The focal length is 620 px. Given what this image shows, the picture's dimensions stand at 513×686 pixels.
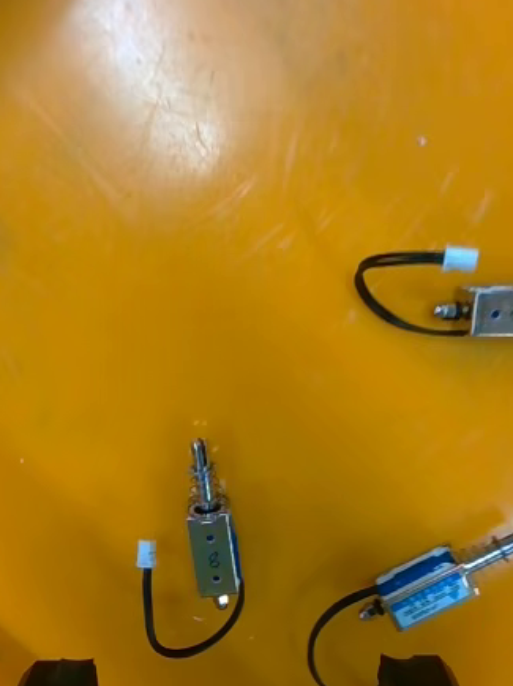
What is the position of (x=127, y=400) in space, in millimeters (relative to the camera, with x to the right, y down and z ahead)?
(-42, 19, 199)

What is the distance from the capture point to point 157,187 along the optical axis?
0.187 meters

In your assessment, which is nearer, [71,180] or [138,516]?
[71,180]

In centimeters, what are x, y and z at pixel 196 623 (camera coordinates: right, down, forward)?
(-2.2, 10.1, 21.6)

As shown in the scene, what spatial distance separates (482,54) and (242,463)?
0.144m

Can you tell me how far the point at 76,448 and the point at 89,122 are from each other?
100mm

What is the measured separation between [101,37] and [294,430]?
13.0 cm

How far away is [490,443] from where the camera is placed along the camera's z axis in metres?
0.210

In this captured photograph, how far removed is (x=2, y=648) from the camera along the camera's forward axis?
208mm

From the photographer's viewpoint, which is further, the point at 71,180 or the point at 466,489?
the point at 466,489

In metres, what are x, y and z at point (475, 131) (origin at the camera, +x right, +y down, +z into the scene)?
(0.066, -0.063, 0.191)

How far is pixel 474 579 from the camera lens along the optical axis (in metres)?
0.220

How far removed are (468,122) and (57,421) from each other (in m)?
0.157

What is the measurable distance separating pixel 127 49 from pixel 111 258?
0.059 metres

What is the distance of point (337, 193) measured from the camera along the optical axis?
7.53 inches

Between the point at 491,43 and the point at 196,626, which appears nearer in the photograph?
the point at 491,43

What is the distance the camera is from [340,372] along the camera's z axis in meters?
0.202

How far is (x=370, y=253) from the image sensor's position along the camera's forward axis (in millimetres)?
195

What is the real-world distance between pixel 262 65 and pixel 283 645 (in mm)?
194

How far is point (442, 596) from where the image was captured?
20.0 cm

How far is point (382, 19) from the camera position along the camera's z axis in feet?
0.600
